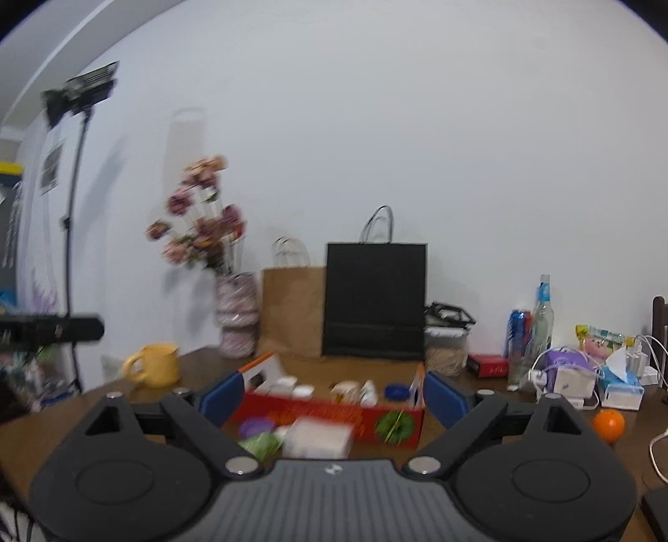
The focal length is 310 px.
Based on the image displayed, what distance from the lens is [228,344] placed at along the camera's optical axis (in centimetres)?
86.7

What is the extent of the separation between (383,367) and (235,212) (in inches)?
20.47

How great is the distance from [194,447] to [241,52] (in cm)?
134.6

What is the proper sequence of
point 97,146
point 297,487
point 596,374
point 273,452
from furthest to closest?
point 97,146 → point 596,374 → point 273,452 → point 297,487

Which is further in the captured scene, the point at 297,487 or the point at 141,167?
the point at 141,167

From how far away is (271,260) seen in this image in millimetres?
922

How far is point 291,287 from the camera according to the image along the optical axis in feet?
2.808

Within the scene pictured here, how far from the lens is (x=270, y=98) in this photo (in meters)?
0.875

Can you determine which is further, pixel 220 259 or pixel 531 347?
pixel 220 259

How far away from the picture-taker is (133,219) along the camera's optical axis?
1075 mm

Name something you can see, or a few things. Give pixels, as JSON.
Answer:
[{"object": "orange", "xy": [609, 425]}]

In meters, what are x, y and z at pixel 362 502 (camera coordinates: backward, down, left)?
(-0.046, 0.035, -0.005)

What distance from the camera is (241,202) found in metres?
0.934

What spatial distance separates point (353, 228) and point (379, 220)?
2.94 inches

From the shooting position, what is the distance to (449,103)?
737 mm

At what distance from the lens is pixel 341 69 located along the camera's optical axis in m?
0.805

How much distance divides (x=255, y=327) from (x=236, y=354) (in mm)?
100

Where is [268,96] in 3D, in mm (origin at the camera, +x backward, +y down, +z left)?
(-876, -697, 227)
